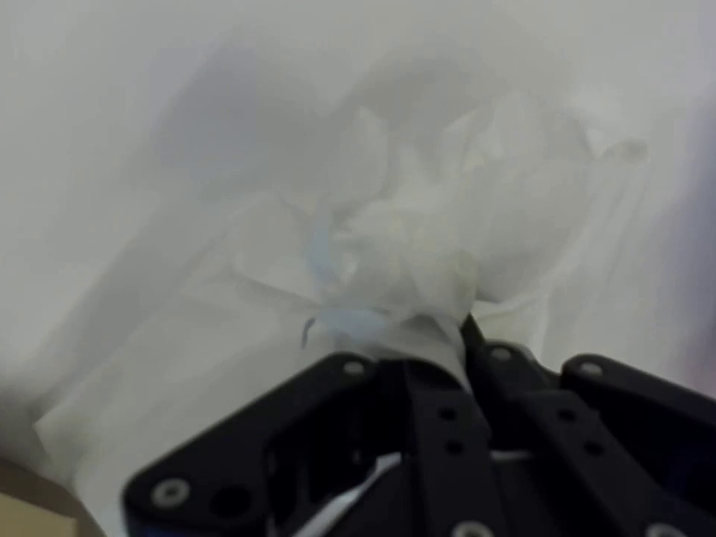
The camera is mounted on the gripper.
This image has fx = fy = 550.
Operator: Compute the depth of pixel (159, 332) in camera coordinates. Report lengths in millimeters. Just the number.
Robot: 200
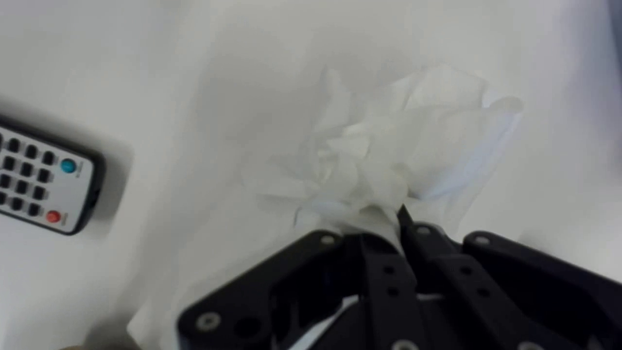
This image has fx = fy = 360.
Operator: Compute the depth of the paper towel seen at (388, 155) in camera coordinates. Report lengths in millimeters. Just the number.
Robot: 146
